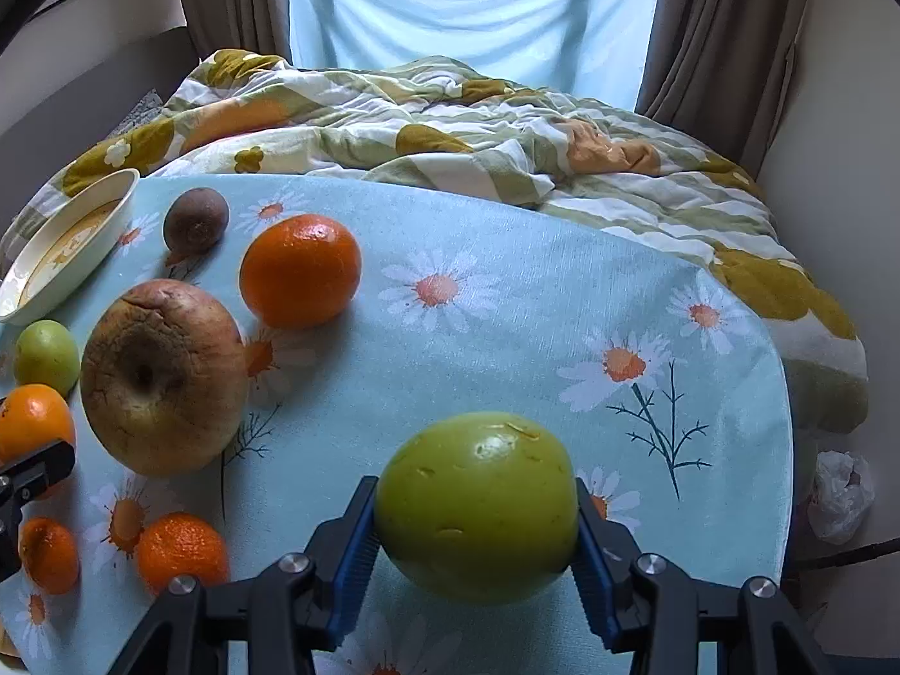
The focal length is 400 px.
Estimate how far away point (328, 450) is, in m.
0.147
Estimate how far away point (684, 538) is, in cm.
13.3
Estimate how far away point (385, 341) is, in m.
0.175
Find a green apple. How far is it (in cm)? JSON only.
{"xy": [476, 511], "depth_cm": 8.3}
